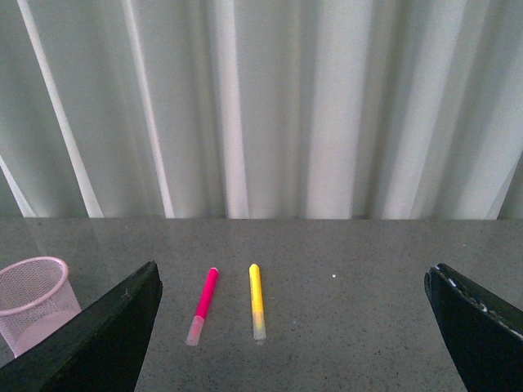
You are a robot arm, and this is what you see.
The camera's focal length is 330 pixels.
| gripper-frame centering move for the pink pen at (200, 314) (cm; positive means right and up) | (-9.3, -28.8) |
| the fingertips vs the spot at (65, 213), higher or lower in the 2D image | lower |
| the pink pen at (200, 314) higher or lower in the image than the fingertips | lower |
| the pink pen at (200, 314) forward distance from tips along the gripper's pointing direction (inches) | 9.1 |
